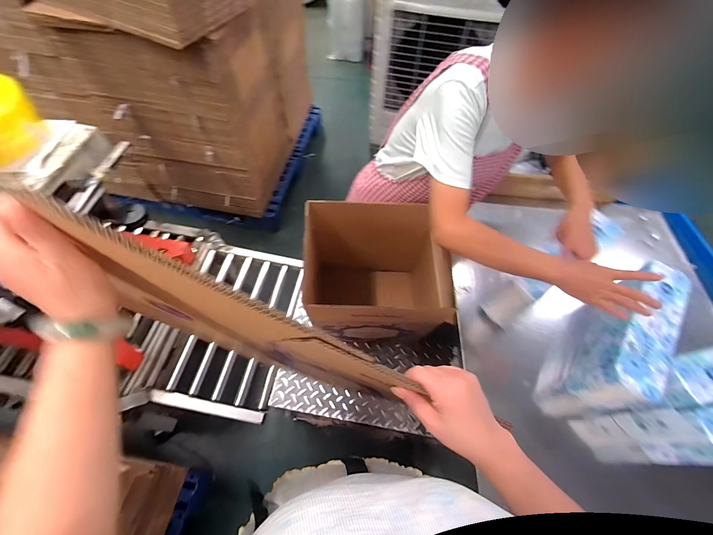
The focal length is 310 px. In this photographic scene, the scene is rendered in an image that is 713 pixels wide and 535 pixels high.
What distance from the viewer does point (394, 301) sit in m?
1.11

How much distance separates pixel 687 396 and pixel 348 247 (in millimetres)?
832

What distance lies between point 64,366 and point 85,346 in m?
0.02

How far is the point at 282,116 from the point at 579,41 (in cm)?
155.6

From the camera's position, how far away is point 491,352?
85.3 centimetres

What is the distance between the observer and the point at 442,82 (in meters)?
0.56

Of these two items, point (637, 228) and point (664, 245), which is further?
point (637, 228)

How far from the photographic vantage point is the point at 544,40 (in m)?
0.91

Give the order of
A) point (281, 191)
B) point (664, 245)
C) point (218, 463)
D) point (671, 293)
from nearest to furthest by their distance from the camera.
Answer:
point (671, 293)
point (664, 245)
point (218, 463)
point (281, 191)

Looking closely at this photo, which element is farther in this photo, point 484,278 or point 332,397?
point 332,397

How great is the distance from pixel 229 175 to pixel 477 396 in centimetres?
156.1

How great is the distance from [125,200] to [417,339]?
6.404 ft

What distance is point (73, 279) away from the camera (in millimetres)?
282

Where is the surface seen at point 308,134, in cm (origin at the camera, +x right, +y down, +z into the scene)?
(-35.0, -97.8, 231.0)

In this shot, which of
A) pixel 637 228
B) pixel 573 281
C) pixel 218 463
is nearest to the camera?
pixel 573 281

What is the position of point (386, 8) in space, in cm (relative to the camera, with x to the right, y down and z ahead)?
(12.7, -111.2, 134.9)

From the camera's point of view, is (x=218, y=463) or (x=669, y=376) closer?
(x=669, y=376)

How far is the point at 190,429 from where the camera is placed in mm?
1403

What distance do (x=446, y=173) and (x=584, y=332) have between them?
59.8cm

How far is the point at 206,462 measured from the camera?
1.40 metres

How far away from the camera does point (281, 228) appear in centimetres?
202.3

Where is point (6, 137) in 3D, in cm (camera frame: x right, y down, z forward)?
(-97.9, -36.4, 88.0)

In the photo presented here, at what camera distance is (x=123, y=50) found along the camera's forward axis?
1.09m
